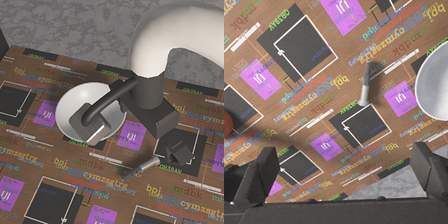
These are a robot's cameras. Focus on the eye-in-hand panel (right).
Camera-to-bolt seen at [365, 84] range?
Looks like 14.1 inches.
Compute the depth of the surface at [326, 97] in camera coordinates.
Around 15.5 inches.
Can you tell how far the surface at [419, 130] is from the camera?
I'd say 16.6 inches.
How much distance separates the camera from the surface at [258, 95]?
Looks like 15.6 inches.
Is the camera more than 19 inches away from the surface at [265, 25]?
no
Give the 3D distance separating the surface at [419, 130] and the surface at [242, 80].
I get 17.3 inches.
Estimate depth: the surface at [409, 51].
The surface at [409, 51] sits about 13.5 inches away.
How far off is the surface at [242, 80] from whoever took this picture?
It's roughly 15.1 inches from the lens.
